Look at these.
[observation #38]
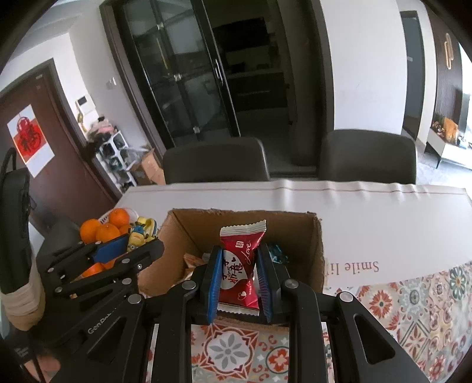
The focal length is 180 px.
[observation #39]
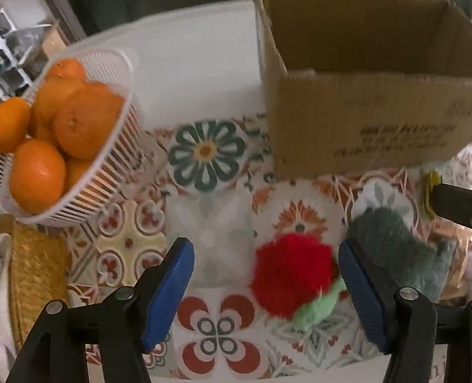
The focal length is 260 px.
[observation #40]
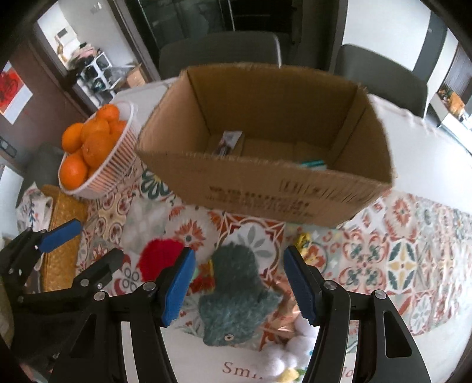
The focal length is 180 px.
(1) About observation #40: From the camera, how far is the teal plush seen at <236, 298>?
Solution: 18.8 cm
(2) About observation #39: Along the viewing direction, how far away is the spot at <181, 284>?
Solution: 10.4 cm
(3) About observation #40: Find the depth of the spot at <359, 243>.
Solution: 23.1 cm
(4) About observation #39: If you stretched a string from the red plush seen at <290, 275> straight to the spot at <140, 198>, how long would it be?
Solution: 19.0 cm
